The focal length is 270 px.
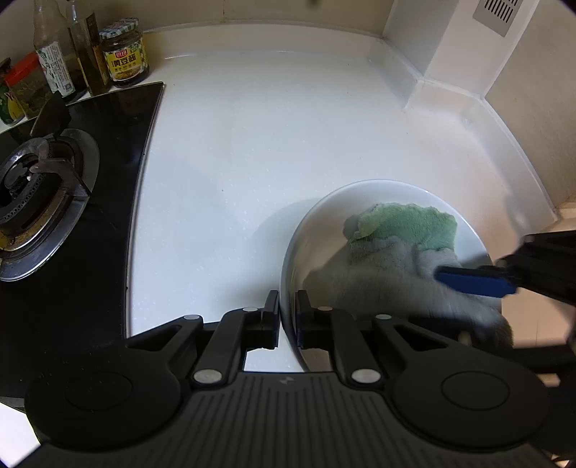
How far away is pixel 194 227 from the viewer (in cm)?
21.3

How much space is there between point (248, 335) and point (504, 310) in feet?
0.925

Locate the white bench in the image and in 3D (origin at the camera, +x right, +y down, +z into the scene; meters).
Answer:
[234,143], at (-0.055, -0.093, 0.258)

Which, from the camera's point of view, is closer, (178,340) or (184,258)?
(178,340)

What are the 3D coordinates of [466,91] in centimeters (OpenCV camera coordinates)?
(27.7, -22.6, 30.8)

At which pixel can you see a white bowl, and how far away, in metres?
(360, 194), 0.170 metres

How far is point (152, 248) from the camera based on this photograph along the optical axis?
0.200 metres

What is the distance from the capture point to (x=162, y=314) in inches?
7.06

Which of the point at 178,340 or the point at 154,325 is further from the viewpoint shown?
the point at 154,325

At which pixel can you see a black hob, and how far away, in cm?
(107, 162), 22.3 cm

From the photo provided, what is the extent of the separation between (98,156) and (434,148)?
1.315 feet

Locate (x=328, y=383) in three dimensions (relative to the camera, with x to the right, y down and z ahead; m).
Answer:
(0.009, 0.036, 0.058)

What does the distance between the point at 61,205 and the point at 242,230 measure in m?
0.179

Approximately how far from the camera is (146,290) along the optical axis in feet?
0.606

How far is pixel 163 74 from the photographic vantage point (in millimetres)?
306

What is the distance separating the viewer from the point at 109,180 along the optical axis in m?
0.214

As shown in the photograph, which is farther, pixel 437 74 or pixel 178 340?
pixel 437 74

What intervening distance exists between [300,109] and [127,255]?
0.243 meters

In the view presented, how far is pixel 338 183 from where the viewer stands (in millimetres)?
253

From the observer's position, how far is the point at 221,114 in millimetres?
276
